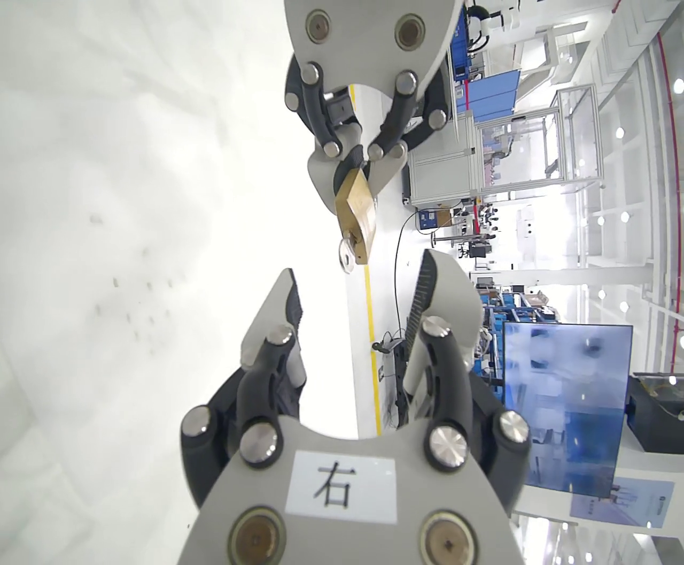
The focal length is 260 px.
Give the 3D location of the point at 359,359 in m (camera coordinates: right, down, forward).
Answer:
(0.121, 0.732, 2.075)

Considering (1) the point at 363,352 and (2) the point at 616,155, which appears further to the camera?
(2) the point at 616,155

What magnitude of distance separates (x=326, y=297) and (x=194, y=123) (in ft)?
0.957

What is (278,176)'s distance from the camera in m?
0.342

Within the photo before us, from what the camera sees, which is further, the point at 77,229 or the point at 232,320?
the point at 232,320

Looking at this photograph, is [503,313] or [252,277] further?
[503,313]

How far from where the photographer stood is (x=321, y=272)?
16.48 inches

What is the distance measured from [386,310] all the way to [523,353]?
123.1 centimetres

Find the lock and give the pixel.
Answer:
(357, 210)

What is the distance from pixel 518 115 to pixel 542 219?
14.985ft

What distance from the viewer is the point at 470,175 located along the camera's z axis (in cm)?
293.5

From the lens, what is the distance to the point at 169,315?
22.4 centimetres

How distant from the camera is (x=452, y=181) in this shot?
304.5 centimetres

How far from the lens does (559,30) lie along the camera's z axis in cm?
485.7

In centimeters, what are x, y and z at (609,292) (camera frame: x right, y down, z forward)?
(594.4, 50.7, 538.3)

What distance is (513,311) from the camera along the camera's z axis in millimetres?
5456

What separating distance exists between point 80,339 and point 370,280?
7.300ft

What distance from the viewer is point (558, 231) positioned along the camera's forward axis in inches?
235.97
